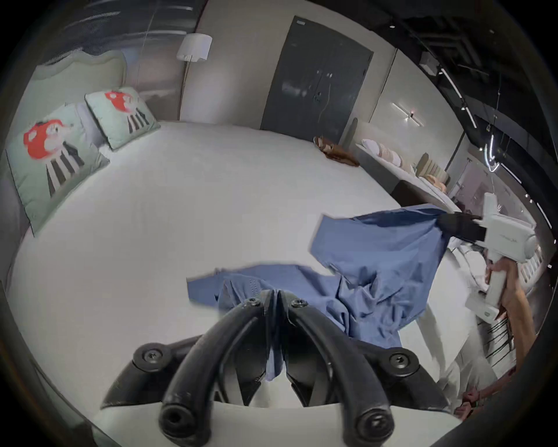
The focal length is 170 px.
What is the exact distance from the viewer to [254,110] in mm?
2199

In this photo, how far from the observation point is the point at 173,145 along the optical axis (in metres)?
0.581

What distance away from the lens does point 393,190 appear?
1665mm

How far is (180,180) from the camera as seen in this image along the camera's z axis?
408 millimetres

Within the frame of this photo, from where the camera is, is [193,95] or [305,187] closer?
[305,187]

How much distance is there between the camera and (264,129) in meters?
2.481

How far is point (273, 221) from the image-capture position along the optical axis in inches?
15.05

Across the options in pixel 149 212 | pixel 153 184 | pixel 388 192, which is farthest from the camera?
pixel 388 192

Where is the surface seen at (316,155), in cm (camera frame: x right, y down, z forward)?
(22.1, -40.3, 92.2)

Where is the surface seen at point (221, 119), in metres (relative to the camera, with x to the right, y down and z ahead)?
(-0.913, -1.646, 2.186)

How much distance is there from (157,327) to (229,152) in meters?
0.652

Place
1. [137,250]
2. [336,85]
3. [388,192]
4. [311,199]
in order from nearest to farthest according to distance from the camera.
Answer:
1. [137,250]
2. [311,199]
3. [388,192]
4. [336,85]

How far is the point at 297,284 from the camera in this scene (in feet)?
0.873

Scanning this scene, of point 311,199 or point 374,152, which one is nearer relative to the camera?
point 311,199

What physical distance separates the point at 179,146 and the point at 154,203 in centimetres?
40.9

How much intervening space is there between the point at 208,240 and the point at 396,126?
3.919 metres

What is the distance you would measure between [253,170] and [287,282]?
412mm

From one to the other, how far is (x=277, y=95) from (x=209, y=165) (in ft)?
7.857

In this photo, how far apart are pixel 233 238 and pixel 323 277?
186mm

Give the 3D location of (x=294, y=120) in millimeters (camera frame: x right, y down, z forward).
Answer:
(244, -1714, 2415)

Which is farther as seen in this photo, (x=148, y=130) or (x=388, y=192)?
(x=388, y=192)

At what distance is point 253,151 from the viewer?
0.697 metres

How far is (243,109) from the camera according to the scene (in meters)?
2.157
